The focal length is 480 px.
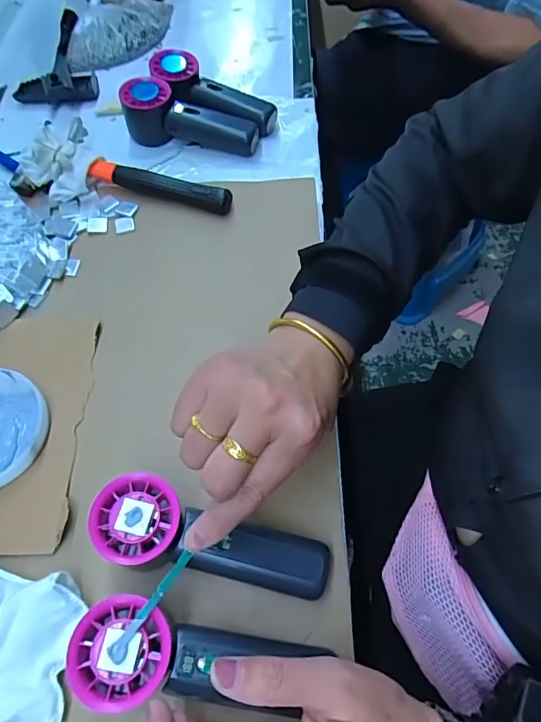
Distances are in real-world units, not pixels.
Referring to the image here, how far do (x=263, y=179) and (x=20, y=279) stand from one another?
27.3 cm

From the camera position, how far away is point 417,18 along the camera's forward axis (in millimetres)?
728

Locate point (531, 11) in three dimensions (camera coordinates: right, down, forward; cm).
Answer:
(36.8, -49.2, 67.2)

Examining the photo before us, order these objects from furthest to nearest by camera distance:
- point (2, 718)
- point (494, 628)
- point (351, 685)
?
point (494, 628) → point (2, 718) → point (351, 685)

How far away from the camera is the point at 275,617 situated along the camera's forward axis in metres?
0.325

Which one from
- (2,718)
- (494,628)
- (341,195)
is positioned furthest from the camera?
(341,195)

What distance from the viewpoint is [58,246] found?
1.613ft

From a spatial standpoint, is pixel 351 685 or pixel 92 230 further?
pixel 92 230

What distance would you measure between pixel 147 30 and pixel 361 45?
1.234 ft

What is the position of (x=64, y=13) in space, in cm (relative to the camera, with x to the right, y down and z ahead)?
(-29.1, -49.2, 67.5)

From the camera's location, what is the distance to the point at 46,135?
52.0 cm

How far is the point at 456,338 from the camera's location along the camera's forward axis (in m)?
1.252

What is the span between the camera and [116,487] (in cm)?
31.6

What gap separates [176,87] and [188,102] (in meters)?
0.025

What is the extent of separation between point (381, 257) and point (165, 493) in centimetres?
21.6

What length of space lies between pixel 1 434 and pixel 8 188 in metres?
0.278

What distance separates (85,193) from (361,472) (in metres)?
0.438

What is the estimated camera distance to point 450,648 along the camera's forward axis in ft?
1.152

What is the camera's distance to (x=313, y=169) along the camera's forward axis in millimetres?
531

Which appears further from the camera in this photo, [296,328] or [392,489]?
[392,489]

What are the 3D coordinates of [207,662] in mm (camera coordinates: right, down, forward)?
(-37, 178, 282)

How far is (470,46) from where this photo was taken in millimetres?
721

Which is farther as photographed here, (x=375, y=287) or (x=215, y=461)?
(x=375, y=287)
